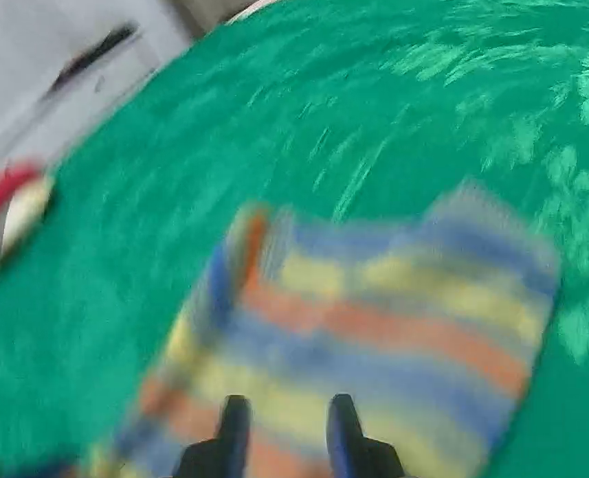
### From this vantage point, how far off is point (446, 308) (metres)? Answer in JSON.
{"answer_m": 0.189}

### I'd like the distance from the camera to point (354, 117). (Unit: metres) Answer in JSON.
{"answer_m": 0.373}

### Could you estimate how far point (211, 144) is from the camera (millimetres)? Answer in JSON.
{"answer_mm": 462}

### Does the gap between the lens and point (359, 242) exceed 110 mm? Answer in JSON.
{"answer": true}

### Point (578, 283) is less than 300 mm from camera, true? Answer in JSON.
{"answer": true}

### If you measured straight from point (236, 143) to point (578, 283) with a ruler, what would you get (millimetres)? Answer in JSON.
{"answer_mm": 347}

